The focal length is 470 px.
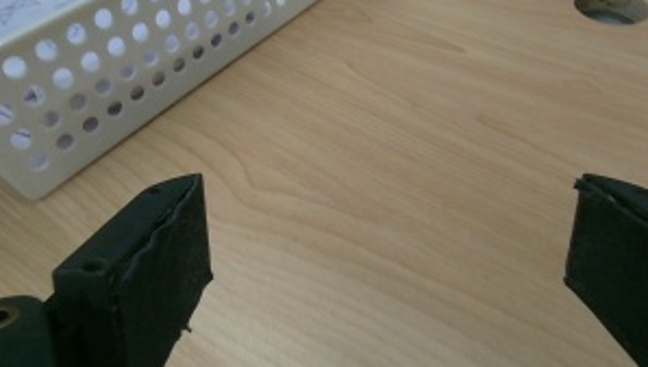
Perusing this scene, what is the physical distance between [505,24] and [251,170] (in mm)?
201

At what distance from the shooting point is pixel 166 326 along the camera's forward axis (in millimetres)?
80

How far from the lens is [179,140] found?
0.874 ft

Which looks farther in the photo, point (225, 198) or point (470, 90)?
point (470, 90)

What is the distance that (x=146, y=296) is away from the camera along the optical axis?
0.240 feet

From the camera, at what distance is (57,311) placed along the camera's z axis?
6.6 centimetres

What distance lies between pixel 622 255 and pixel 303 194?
165mm

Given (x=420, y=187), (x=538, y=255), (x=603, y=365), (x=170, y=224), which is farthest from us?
(x=420, y=187)

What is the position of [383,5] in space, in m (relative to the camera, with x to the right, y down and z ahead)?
(0.044, -0.131, 0.340)

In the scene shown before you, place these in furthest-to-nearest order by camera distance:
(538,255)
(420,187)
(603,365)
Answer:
(420,187)
(538,255)
(603,365)

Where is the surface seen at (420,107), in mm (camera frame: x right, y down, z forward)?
(55, -43, 266)

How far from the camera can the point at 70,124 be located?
0.778ft

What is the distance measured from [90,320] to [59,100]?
0.19 m

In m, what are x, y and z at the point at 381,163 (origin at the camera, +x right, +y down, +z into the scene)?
(0.030, -0.010, 0.240)

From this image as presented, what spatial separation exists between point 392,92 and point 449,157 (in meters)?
0.06

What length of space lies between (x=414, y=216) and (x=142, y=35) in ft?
0.54

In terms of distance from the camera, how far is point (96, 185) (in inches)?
9.82

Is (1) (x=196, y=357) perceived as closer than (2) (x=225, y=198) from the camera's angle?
Yes

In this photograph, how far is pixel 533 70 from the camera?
0.910 ft

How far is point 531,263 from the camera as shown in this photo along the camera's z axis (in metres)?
0.20

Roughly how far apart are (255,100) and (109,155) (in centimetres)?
8.6

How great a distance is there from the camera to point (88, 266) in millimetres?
66

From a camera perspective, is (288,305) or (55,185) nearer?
(288,305)
